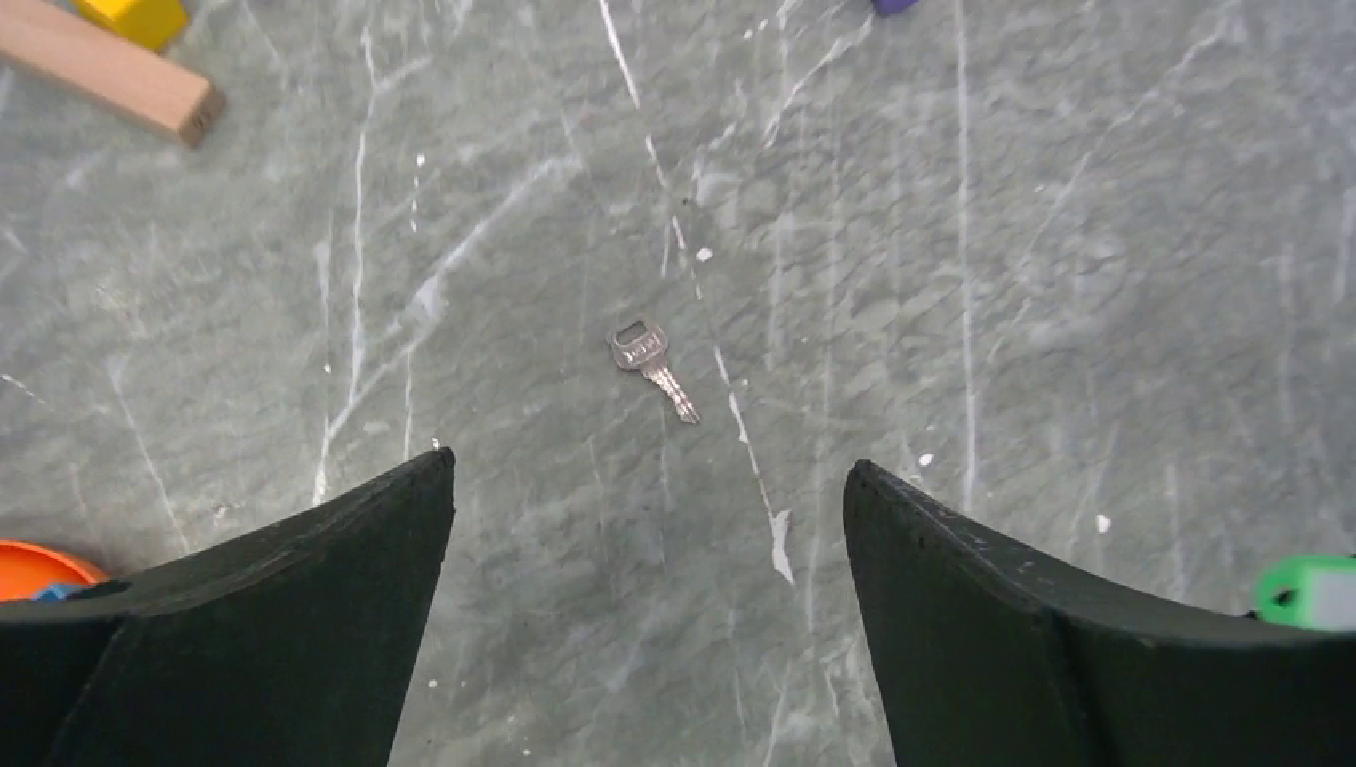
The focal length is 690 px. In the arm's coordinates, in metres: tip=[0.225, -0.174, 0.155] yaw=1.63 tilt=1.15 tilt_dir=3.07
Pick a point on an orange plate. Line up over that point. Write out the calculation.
Orange plate: at (35, 566)
Where the gripper would land: (562, 508)
Gap right in the image ~ -0.164 m
Gap up in the image ~ -0.024 m
Image right, in the arm's axes = (cos(yaw), sin(yaw)) = (cos(1.63), sin(1.63)) = (-0.059, 0.998)
Image up, in the arm's axes = (-sin(yaw), cos(yaw)) = (-0.998, -0.059)
Move = gap right * image right + gap up * image up = -0.164 * (-0.059, 0.998) + (-0.024) * (-0.998, -0.059) = (0.034, -0.162) m
Goal = tip + move = (0.225, -0.174) + (0.034, -0.162) = (0.259, -0.336) m
Length of the move = sqrt(0.034**2 + (-0.162)**2) = 0.166 m
Already lined up (within 0.02 m)? 0.166 >= 0.02, so no
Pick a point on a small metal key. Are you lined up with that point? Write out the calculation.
Small metal key: at (637, 352)
Where the gripper would land: (562, 508)
Gap right in the image ~ 0.028 m
Gap up in the image ~ 0.066 m
Image right, in the arm's axes = (cos(yaw), sin(yaw)) = (cos(1.63), sin(1.63)) = (-0.059, 0.998)
Image up, in the arm's axes = (-sin(yaw), cos(yaw)) = (-0.998, -0.059)
Move = gap right * image right + gap up * image up = 0.028 * (-0.059, 0.998) + 0.066 * (-0.998, -0.059) = (-0.068, 0.024) m
Goal = tip + move = (0.225, -0.174) + (-0.068, 0.024) = (0.157, -0.150) m
Length of the move = sqrt((-0.068)**2 + 0.024**2) = 0.072 m
Lined up (within 0.02 m)? 0.072 >= 0.02, so no
